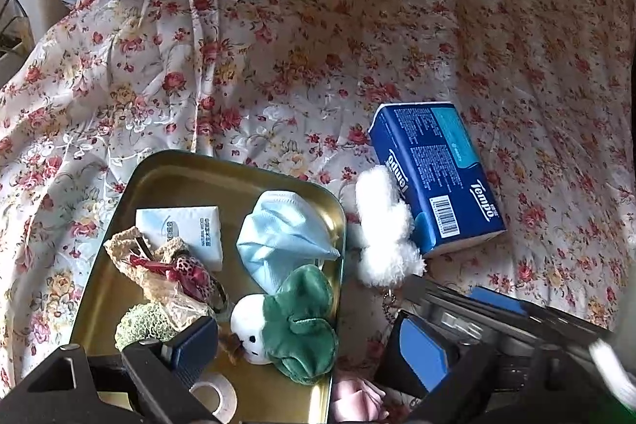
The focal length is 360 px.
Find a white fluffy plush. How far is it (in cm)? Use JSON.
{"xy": [382, 237], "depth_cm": 31.7}
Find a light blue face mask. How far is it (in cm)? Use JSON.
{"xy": [281, 237], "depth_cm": 29.7}
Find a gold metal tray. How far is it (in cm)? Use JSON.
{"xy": [172, 178], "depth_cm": 33.3}
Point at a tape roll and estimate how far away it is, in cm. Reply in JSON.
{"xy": [213, 395], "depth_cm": 24.5}
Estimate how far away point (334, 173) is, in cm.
37.8
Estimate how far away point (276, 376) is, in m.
0.28
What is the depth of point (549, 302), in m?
0.37
